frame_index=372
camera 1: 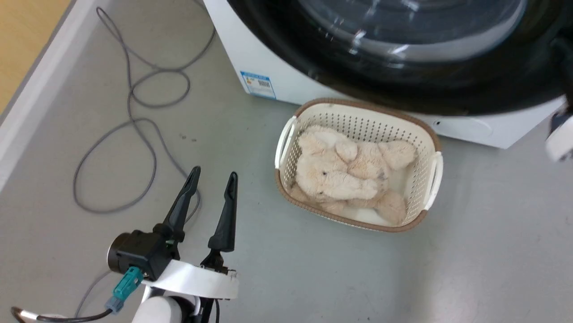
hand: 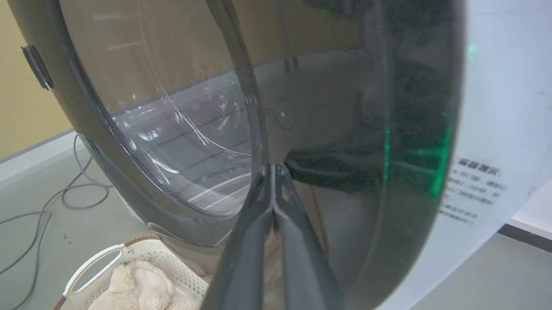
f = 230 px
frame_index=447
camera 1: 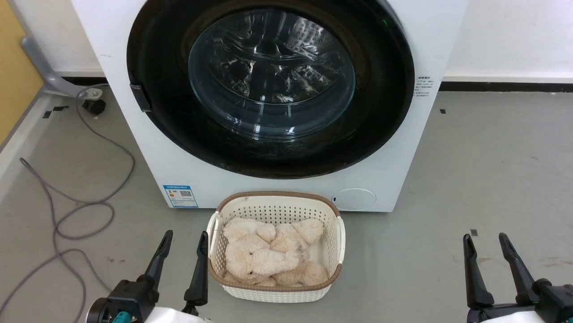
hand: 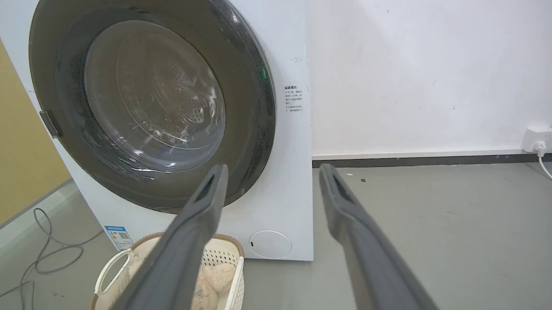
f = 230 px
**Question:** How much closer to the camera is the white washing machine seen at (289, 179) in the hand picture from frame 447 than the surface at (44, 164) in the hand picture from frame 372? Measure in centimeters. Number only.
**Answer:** 32.8

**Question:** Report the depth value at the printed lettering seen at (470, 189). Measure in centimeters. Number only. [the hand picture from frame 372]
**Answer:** 13.8

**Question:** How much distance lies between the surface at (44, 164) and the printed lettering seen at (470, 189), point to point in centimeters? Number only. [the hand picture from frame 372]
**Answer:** 122.0

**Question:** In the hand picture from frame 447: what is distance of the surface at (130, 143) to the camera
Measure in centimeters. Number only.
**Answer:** 53.3

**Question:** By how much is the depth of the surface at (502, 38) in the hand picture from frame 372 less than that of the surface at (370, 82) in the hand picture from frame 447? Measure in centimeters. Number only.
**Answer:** 76.4

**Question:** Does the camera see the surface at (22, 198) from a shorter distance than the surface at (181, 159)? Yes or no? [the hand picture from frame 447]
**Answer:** No

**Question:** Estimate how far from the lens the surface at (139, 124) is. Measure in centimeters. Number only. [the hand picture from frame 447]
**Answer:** 54.0

